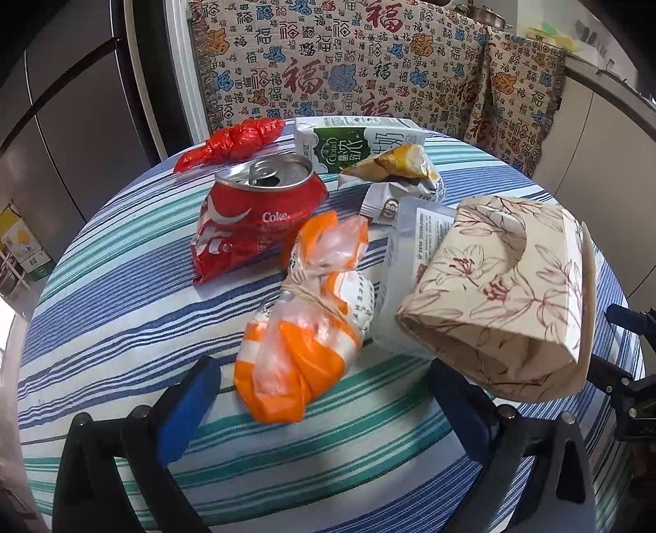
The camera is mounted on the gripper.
Q1. Compare the depth of pixel <477, 254> and pixel <312, 255>; which is closer to the camera?
A1. Pixel <477, 254> is closer.

Q2. Less than 6 cm from the camera: is that where pixel <365, 417> is?
A2. No

Q3. Which is the more distant of pixel <311, 328> and pixel <172, 272>?
A3. Pixel <172, 272>, by depth.

Q4. please estimate depth for pixel <347, 363>
I need it in cm.
A4. Approximately 8.8 cm.

Q5. please estimate depth for pixel <133, 392>
I need it in cm.
A5. Its depth is about 9.9 cm.

